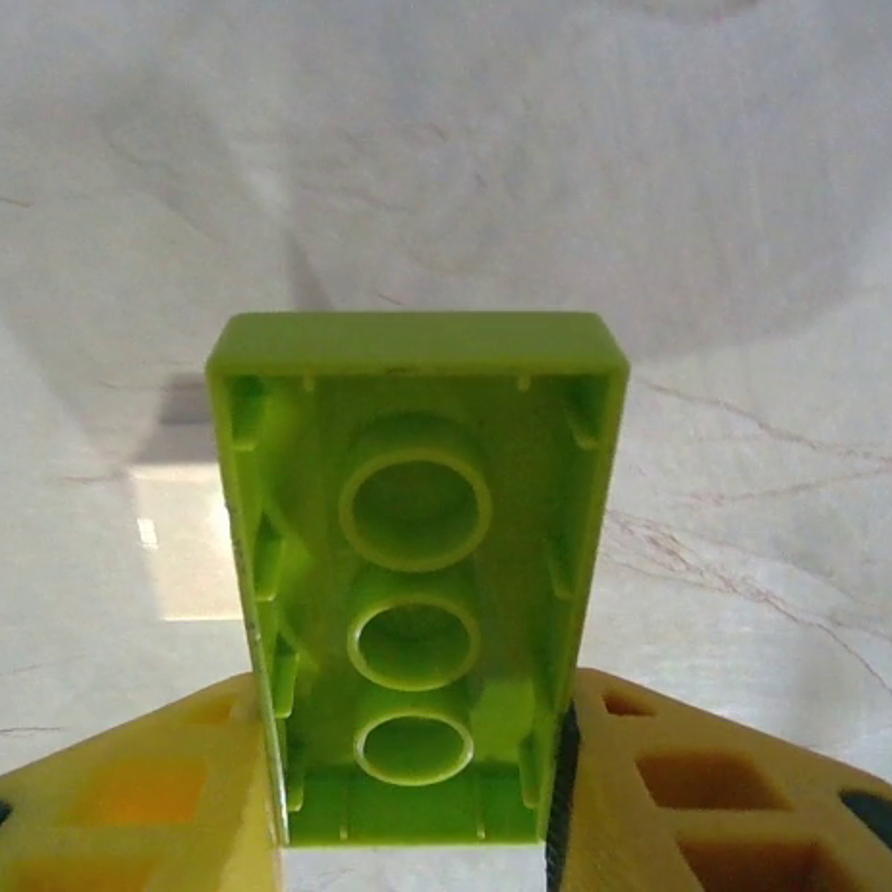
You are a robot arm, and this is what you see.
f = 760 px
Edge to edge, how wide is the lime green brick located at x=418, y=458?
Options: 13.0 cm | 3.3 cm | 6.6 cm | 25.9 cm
3.3 cm

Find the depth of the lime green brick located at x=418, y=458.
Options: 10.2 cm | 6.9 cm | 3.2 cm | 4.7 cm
6.9 cm

